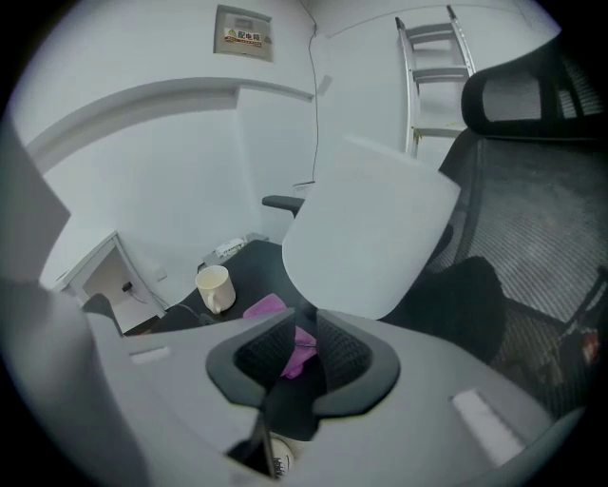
Could you estimate how far the surface at (254, 360) is from the camera? A rough figure will do. Tell me briefly.

Approximately 6 cm.

What depth does the camera see the surface at (416, 146) at? A rough figure will do. Tell me briefly.

Somewhere near 59 cm.

What distance separates the surface at (217, 152) from the camera? A rough figure will do. Tell me briefly.

75 cm from the camera.

Tell me the distance from the viewpoint to the surface at (184, 206). A rough figure will do. Tell me briefly.

It's 72 cm away.

